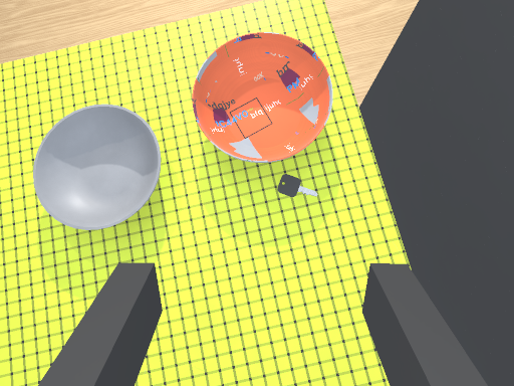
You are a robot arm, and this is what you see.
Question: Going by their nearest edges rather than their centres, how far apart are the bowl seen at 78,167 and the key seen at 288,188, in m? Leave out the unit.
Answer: 0.14

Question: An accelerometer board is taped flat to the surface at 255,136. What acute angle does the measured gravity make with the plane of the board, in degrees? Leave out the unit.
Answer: 90

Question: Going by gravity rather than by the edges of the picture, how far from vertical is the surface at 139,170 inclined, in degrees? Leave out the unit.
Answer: 85

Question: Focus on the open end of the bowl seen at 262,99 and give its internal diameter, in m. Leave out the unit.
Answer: 0.16

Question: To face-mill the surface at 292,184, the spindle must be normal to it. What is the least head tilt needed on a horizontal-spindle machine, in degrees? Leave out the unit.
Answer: 90

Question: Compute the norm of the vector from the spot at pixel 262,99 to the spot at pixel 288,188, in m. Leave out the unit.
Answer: 0.12

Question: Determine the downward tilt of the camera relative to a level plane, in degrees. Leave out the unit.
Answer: 78

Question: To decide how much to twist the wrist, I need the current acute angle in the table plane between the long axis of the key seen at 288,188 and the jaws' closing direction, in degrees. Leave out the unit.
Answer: 21

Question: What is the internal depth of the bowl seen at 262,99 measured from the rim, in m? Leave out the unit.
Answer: 0.05

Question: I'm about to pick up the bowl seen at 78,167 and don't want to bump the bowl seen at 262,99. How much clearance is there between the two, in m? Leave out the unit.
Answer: 0.05

